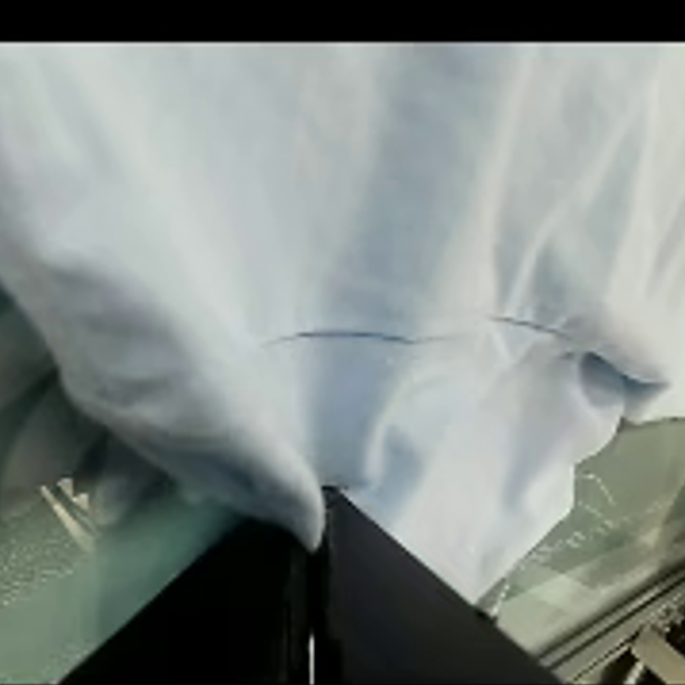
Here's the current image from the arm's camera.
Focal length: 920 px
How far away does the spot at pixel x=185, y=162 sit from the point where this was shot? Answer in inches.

approximately 5.4 inches

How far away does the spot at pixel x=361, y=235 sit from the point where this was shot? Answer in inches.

approximately 6.8 inches

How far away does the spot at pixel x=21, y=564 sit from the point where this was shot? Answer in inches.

approximately 5.8 inches

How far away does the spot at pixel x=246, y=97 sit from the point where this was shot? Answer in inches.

approximately 5.6 inches

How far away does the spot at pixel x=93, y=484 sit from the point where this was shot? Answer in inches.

approximately 5.9 inches

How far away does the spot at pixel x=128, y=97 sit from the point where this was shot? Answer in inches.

approximately 4.9 inches

